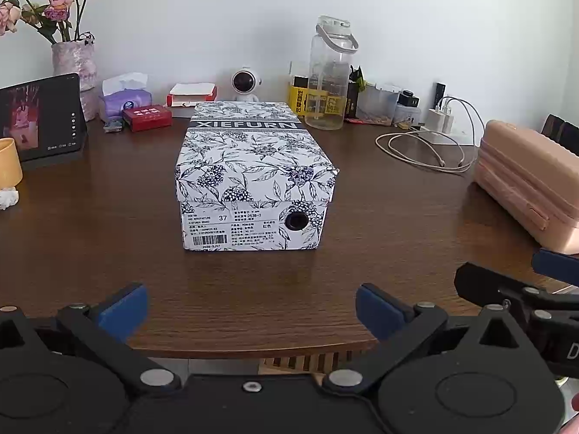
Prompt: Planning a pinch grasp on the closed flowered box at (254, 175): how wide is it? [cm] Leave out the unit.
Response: 15.8

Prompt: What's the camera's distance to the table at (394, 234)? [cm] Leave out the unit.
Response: 39.7

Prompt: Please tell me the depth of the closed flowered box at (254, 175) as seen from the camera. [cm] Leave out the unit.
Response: 30.3

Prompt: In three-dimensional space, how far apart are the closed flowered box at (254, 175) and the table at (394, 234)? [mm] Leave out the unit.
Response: 220

